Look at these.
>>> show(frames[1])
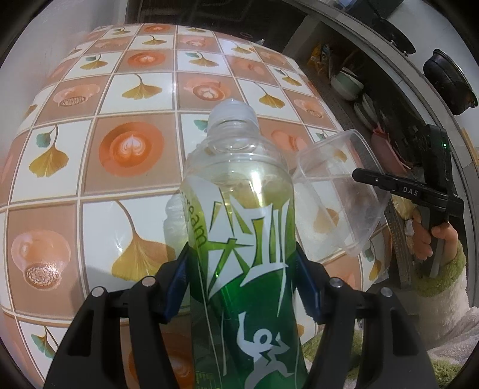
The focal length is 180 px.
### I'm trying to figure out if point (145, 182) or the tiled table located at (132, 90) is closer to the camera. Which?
point (145, 182)

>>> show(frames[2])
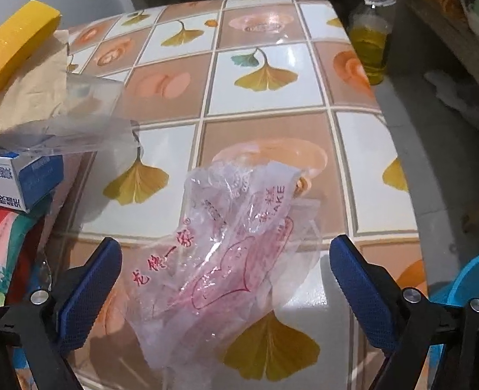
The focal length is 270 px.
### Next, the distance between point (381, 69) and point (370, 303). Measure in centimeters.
95.8

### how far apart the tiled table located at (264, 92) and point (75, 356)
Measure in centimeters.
24.0

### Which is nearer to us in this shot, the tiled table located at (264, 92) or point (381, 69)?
tiled table located at (264, 92)

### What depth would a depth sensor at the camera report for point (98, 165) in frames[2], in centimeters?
19.7

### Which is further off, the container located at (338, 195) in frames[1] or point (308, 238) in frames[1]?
container located at (338, 195) in frames[1]

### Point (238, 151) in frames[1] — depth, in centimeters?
10.2

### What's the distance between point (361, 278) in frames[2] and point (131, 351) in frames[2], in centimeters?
12.9

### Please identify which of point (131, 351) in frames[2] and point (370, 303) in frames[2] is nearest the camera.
point (370, 303) in frames[2]

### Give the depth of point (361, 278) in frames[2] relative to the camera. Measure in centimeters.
8.5

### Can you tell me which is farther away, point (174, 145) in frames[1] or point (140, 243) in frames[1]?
point (174, 145) in frames[1]

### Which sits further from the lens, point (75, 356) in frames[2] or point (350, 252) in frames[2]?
point (75, 356) in frames[2]

